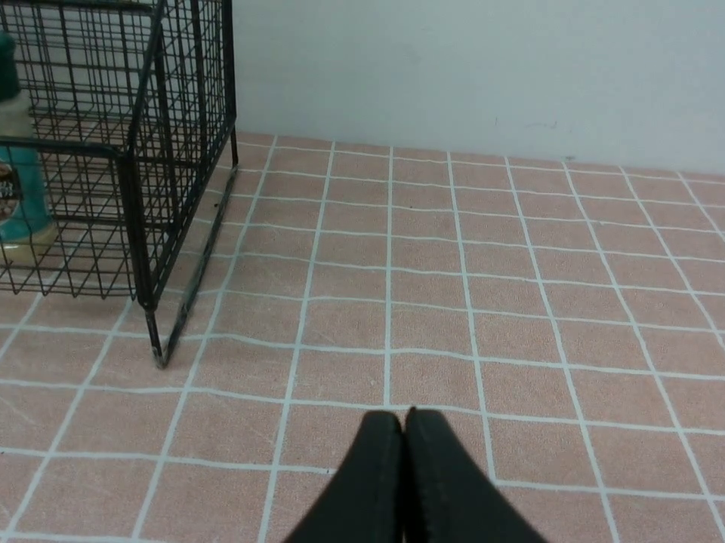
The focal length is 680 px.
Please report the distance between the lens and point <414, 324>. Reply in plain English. The camera is separated from point <414, 324> by 404 mm.
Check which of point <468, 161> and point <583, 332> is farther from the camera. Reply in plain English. Of point <468, 161> and point <583, 332>, the more distant from the viewpoint is point <468, 161>.
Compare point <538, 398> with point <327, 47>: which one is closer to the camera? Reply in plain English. In this photo, of point <538, 398> and point <327, 47>, the one closer to the camera is point <538, 398>.
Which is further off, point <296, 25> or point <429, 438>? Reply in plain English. Of point <296, 25> and point <429, 438>, the one sitting further away is point <296, 25>.
